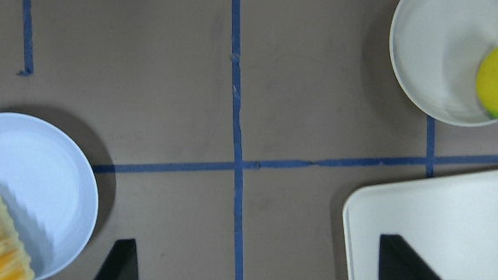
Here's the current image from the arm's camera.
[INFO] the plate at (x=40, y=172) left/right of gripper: Left.
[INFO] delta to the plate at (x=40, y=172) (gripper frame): Left 9.2 inches, down 2.2 inches, forward 12.2 inches.
